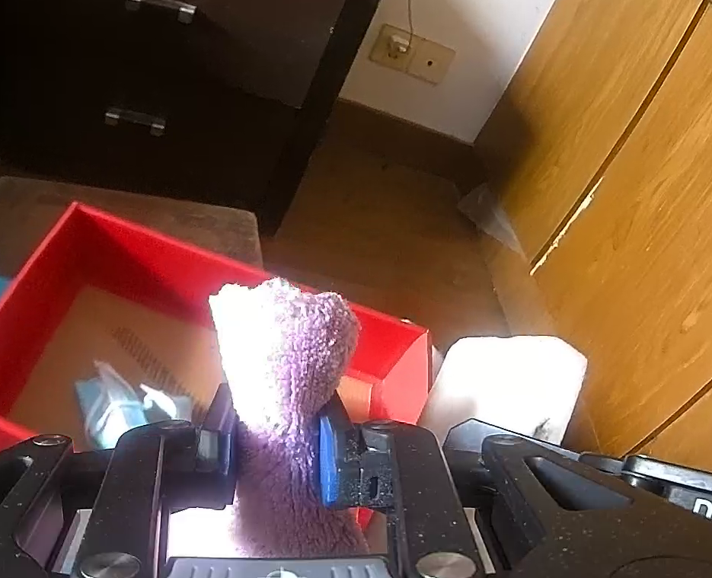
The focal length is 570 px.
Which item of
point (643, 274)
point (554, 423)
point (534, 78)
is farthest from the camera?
point (534, 78)

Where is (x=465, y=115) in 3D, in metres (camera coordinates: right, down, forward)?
(0.262, -0.398, 1.269)

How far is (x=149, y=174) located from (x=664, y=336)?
79.5 centimetres

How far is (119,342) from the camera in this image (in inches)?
15.45

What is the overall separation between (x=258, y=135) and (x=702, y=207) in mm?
644

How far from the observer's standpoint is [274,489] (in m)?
0.11

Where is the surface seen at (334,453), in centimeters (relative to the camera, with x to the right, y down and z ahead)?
(-0.4, 3.1, 10.3)

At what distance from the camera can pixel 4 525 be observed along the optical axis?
0.06 m

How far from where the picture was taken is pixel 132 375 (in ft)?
1.24

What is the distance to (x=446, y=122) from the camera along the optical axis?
4.189 feet

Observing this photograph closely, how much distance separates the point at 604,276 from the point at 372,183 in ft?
1.84

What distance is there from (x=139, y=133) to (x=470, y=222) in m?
0.77

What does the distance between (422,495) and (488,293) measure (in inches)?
42.19

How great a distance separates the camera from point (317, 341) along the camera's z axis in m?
0.13

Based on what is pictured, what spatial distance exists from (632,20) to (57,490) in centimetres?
105.2

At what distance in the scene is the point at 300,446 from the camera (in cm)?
11.6

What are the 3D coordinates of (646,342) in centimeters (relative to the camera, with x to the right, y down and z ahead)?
(41.4, 7.7, 73.1)

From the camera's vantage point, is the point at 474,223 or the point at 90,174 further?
the point at 474,223

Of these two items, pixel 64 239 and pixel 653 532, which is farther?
pixel 64 239

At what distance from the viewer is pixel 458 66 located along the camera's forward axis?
1.18 meters

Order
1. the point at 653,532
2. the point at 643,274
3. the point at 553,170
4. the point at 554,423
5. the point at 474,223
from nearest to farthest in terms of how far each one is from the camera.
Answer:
the point at 653,532 → the point at 554,423 → the point at 643,274 → the point at 553,170 → the point at 474,223

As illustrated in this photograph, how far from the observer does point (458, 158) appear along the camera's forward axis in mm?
1329

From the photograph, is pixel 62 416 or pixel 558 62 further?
pixel 558 62
